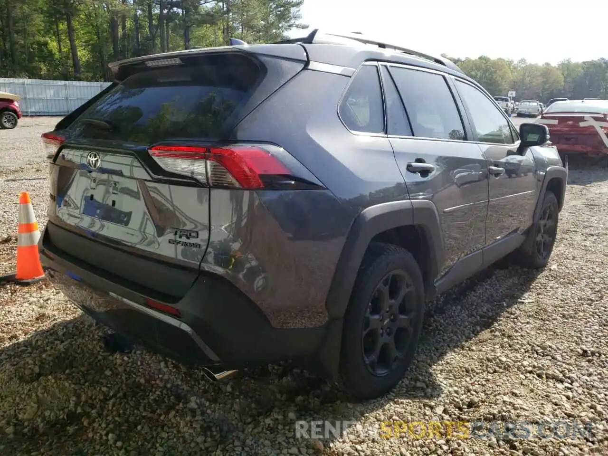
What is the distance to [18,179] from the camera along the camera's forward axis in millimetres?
8695

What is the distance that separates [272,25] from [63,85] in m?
19.8

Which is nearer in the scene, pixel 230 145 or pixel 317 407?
pixel 230 145

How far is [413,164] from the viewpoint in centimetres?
266

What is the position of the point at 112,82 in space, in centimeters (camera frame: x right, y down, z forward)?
(-114, -86, 288)

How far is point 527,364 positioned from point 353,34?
7.59ft

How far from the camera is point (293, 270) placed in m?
2.03

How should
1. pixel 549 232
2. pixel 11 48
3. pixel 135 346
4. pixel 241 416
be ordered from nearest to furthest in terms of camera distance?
pixel 241 416
pixel 135 346
pixel 549 232
pixel 11 48

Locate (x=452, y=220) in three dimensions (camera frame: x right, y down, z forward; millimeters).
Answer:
(933, -46, 3029)

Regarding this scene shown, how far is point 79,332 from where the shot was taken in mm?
3207

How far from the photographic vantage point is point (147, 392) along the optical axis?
265 centimetres

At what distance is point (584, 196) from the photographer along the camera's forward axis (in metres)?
8.71

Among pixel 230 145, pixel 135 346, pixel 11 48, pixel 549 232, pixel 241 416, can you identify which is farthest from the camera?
pixel 11 48

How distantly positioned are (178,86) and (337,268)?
115 cm

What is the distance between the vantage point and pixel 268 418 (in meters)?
2.46

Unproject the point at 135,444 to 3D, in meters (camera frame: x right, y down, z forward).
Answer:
(-0.79, 1.01, 2.26)

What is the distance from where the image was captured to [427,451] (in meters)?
2.29

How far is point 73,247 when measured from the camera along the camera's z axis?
2.50 meters

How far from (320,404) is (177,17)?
42623 millimetres

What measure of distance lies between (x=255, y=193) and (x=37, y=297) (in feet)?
8.89

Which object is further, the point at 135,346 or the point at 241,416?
the point at 135,346

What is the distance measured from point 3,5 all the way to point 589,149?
45.8m

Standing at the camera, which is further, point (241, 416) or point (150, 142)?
point (241, 416)
